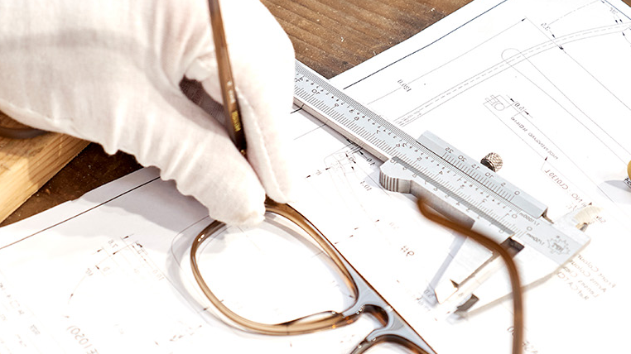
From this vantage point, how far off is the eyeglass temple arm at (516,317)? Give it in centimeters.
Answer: About 31.8 centimeters.
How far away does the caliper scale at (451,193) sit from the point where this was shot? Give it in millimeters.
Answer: Around 389 millimeters.
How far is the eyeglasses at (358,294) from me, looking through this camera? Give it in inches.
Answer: Estimated at 14.3 inches.
